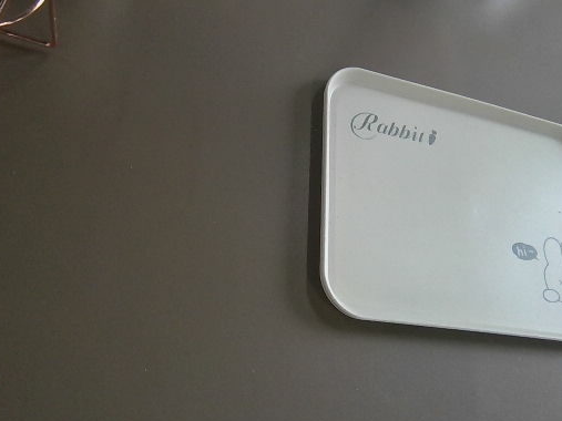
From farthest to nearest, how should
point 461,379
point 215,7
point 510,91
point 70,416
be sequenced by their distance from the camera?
point 510,91 → point 215,7 → point 461,379 → point 70,416

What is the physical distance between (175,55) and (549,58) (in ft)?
1.36

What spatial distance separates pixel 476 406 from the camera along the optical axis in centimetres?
39.1

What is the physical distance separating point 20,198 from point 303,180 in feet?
0.66

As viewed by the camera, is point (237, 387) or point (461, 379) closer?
point (237, 387)

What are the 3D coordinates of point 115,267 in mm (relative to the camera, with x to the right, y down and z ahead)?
(-108, 37, 340)

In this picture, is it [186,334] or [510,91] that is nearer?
[186,334]

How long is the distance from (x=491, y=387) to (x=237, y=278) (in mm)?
220

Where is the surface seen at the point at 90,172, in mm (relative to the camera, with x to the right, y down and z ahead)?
(-130, -26, 356)

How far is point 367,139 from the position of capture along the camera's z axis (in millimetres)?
443

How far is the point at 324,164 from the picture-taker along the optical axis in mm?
411

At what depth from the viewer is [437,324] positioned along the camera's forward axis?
1.287ft

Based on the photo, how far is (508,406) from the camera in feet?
1.31

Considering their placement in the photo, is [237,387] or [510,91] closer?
[237,387]

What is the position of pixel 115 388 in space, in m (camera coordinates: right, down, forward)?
(-0.101, 0.108, 0.315)

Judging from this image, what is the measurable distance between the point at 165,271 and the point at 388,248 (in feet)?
0.58

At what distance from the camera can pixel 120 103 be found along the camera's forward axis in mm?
380

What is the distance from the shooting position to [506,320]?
1.399 feet

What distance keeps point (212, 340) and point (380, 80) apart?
0.27 m

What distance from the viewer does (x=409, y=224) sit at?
1.402ft

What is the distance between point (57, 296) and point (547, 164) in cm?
45.4

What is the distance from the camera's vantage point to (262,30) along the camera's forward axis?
446 mm

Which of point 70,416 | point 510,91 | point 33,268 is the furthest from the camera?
point 510,91
